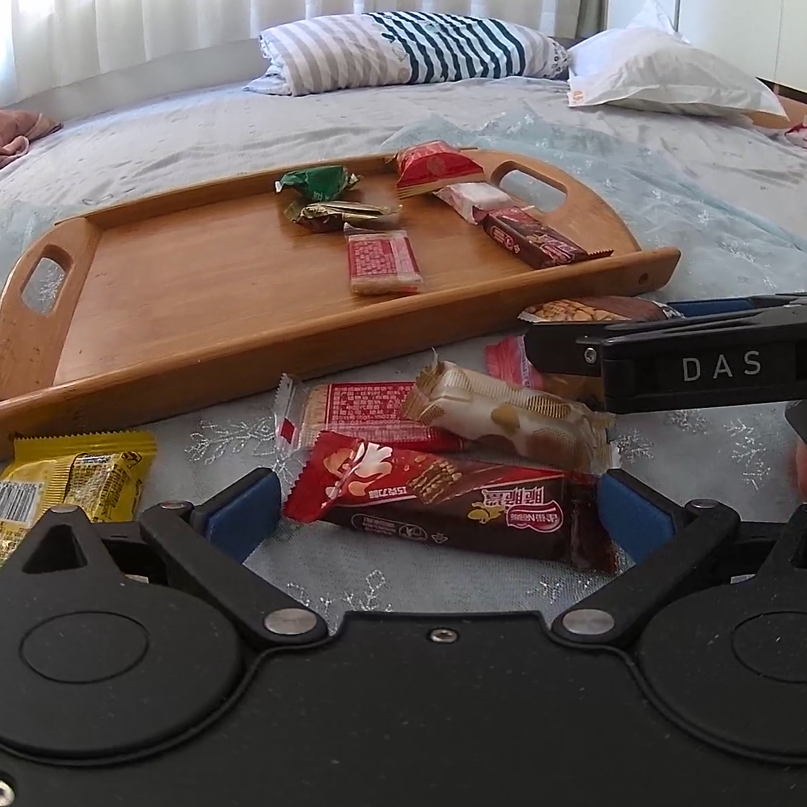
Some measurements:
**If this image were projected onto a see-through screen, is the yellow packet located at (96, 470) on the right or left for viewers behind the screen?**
Right

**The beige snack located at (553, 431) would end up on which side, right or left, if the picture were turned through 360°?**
Right

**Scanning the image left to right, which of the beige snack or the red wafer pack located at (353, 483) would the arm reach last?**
The beige snack

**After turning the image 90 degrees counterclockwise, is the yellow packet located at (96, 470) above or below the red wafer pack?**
Below

